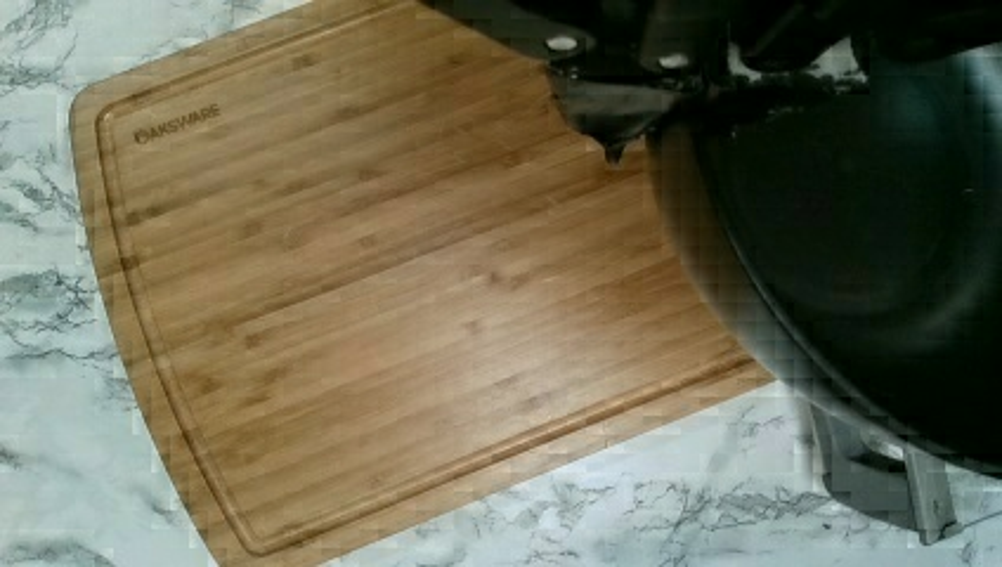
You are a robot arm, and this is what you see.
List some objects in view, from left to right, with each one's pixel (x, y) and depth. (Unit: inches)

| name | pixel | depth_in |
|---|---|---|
| wooden cutting board | [362, 277] | 16.0 |
| gray metal object | [911, 492] | 13.4 |

